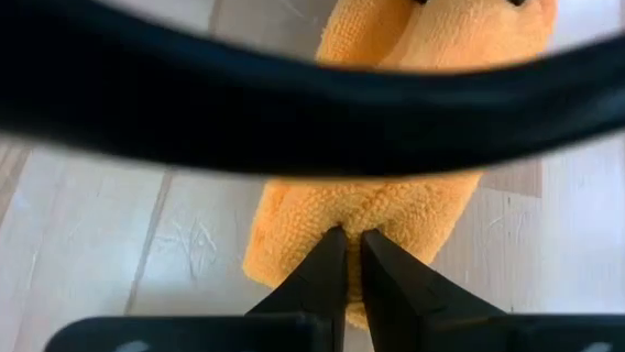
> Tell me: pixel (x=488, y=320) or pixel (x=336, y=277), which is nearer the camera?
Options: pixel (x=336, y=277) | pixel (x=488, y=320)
pixel (x=488, y=320)
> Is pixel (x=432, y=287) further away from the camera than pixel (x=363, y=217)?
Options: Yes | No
No
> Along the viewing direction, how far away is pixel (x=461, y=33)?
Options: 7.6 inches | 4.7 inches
4.7 inches
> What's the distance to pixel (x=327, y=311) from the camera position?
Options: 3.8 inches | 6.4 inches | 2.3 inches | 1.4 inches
2.3 inches
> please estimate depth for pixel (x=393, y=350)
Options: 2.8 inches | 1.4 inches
2.8 inches
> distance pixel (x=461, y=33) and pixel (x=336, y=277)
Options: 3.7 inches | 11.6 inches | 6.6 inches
3.7 inches
